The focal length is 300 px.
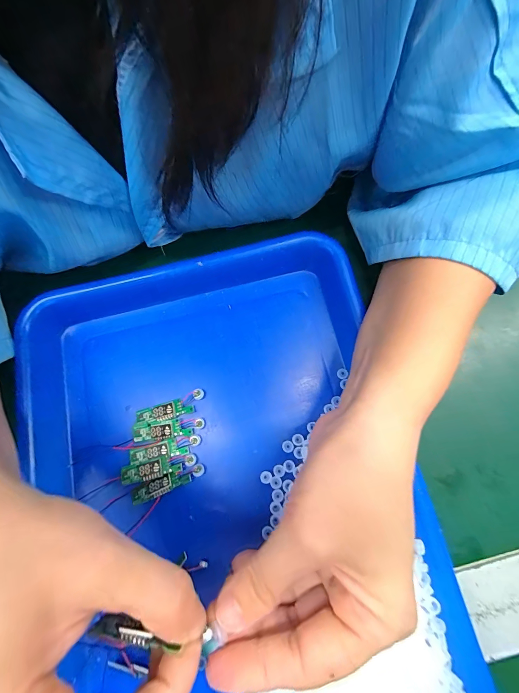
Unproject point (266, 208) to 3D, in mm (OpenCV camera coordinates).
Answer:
(5, -100, 221)

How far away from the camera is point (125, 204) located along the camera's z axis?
0.197 meters

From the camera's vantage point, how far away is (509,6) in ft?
0.403

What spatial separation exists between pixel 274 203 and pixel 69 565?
8.81 inches

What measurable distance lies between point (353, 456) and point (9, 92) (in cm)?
21.8

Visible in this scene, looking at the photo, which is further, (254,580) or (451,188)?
(451,188)

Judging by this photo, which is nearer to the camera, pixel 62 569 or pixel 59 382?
pixel 62 569

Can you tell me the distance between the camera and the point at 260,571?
0.122 m

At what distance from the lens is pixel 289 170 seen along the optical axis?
0.625 ft

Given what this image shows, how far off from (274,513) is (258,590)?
0.083 m

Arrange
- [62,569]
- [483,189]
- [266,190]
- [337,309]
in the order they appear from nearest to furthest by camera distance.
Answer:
[62,569] → [483,189] → [266,190] → [337,309]

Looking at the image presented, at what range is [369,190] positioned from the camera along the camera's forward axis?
0.236 m

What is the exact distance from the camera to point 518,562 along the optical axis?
7.77 inches

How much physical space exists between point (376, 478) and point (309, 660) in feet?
0.232

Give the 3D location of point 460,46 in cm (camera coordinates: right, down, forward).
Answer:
(8.6, -12.8, 13.1)

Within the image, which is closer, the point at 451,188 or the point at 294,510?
the point at 294,510

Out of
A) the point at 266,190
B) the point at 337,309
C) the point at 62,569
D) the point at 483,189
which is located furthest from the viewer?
the point at 337,309

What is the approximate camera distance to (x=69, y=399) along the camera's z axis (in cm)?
23.2

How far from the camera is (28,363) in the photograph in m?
0.218

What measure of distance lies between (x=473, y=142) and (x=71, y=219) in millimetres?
237

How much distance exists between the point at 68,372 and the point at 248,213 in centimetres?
18.3

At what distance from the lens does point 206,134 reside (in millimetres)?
163

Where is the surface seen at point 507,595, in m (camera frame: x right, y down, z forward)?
(0.158, 0.158, 0.193)
